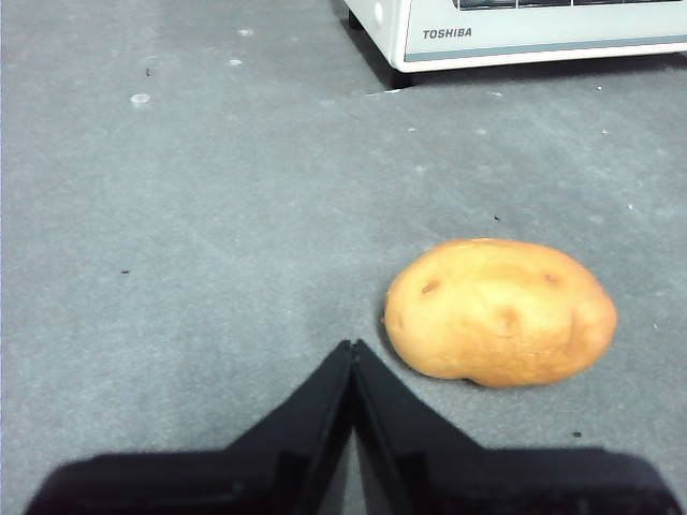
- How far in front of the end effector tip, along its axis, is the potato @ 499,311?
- 6.4 centimeters
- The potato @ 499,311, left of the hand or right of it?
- right
